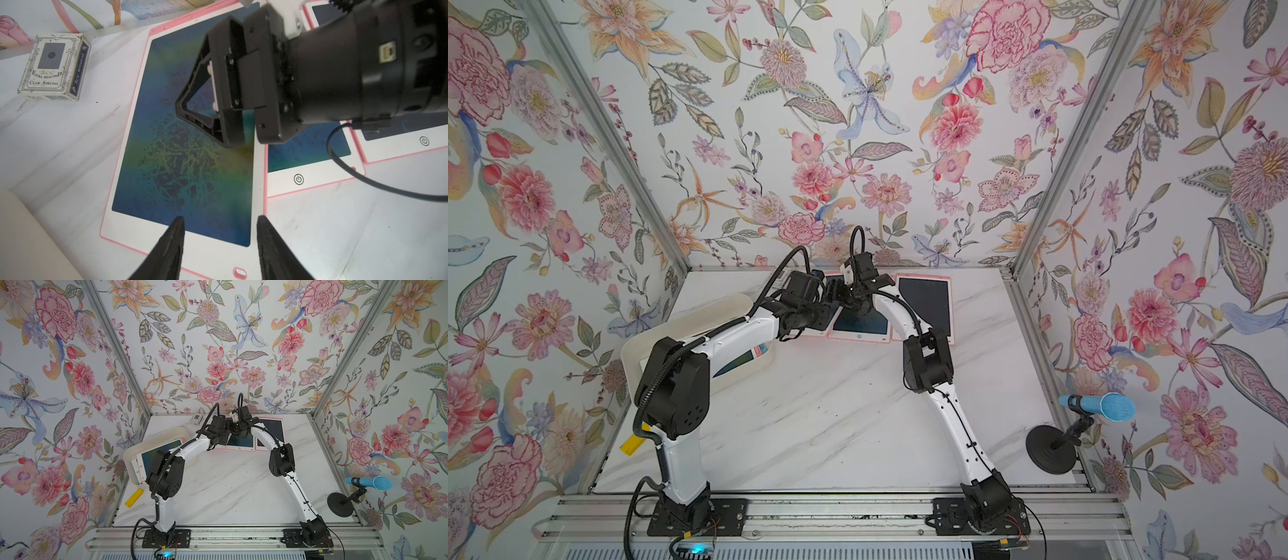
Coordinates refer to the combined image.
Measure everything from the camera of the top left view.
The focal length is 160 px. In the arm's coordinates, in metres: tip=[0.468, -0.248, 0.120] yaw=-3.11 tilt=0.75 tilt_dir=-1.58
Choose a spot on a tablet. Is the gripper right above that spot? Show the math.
Tablet: at (184, 145)
Where the gripper would land: (220, 214)
Offset right in the image ≈ -0.037 m
Offset up in the image ≈ 0.058 m
Image right, in the arm's axes = (cos(yaw), sin(yaw)) = (cos(-3.11), sin(-3.11)) = (-1.000, -0.032)
Image up, in the arm's axes = (-sin(yaw), cos(yaw)) = (0.032, -1.000)
Move = offset right · image right + offset up · image up = -0.037 · (-1.000, -0.032) + 0.058 · (0.032, -1.000) = (0.039, -0.057) m
Target = tip + move = (0.468, -0.248) + (0.039, -0.057) = (0.507, -0.305) m
Distance to move = √(0.039² + (-0.057)²) = 0.069 m
Lined up (within 0.02 m)? 0.069 ≥ 0.02, so no
